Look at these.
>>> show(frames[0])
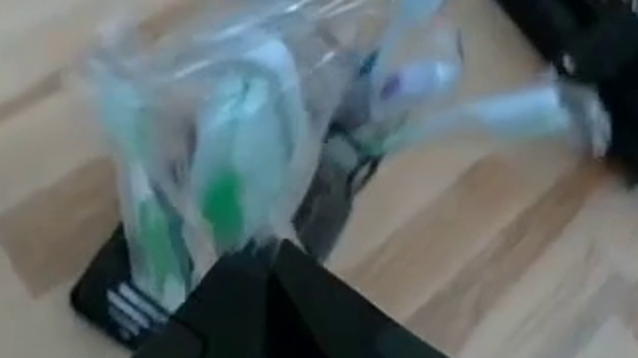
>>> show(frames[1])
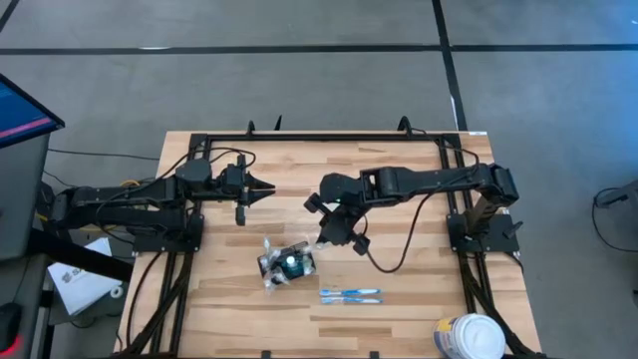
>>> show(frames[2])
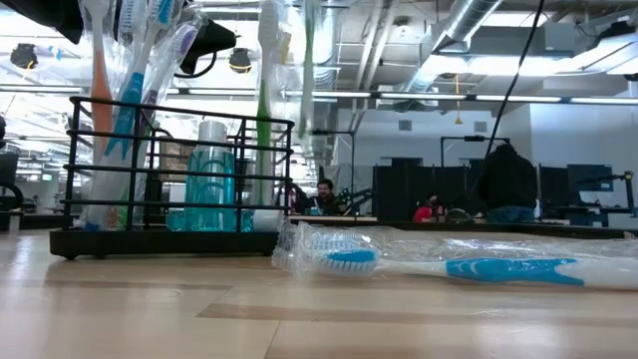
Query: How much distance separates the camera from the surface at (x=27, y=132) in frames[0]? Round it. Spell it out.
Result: Thirty-two centimetres
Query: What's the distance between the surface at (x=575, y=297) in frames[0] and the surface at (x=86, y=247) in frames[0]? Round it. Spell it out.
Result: Thirty-two centimetres
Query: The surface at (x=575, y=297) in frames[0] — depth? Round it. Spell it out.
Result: Forty-six centimetres
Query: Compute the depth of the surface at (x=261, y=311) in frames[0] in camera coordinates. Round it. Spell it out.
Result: Eight centimetres
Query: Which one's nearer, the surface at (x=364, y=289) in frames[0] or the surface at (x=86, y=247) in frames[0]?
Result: The surface at (x=86, y=247) in frames[0]
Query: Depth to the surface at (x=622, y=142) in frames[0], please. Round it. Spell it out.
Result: Fifty-one centimetres
